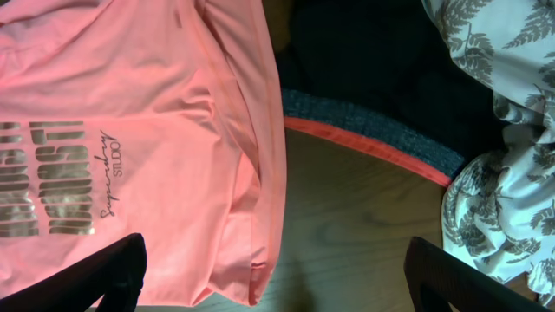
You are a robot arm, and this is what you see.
Prompt: In the picture, would the dark garment located at (373, 52) be moved right or left to get to the white fabric located at (502, 78)?
Response: Right.

Prompt: Does the gripper undershoot the dark garment located at (373, 52) with its fingertips when it advances 72 cm in its pointing direction? Return a boolean.
Response: False

Prompt: To steer the gripper toward the dark garment located at (373, 52), which vertical direction in the image is correct?
Response: Up.

